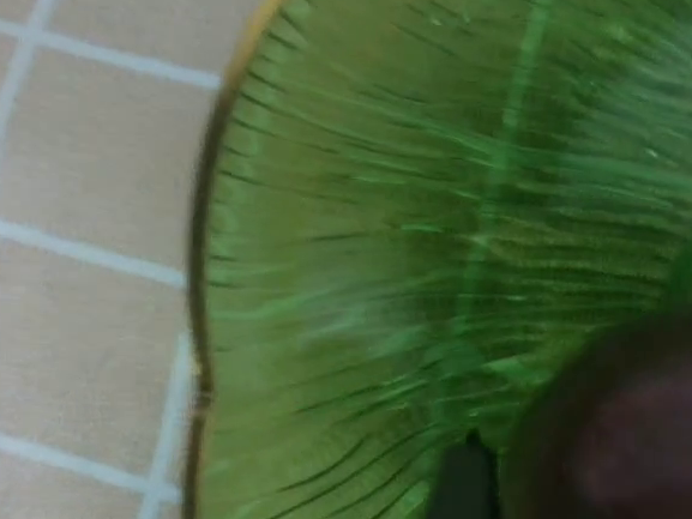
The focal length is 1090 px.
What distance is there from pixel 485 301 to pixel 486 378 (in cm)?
1.4

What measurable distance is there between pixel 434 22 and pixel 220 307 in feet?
0.200

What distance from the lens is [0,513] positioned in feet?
0.705

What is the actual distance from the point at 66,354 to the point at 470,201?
3.35 inches

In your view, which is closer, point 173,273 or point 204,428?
point 204,428

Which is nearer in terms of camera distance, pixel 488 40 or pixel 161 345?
pixel 488 40

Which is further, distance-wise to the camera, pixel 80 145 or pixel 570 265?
pixel 80 145

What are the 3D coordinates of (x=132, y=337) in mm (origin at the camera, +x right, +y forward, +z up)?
(-41, 213, -15)

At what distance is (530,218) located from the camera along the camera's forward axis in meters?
0.196

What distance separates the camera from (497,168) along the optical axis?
196 mm

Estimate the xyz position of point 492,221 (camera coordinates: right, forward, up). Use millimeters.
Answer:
(27, 196, 7)

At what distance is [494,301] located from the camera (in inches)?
7.71

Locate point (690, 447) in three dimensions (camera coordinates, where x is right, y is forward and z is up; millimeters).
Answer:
(40, 124, -22)

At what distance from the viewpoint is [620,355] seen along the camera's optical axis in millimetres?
139

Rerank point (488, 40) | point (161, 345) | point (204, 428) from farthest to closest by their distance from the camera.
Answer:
point (161, 345) → point (488, 40) → point (204, 428)

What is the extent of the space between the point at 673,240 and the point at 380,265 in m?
0.053

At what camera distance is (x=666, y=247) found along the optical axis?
0.632 ft

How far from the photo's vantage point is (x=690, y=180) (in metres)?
0.193

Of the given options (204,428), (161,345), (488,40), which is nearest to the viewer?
(204,428)

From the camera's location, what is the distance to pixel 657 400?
0.423 ft

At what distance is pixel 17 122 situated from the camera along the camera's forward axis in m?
0.225

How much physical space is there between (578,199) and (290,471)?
0.071 metres

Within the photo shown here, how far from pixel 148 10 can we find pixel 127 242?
47 mm
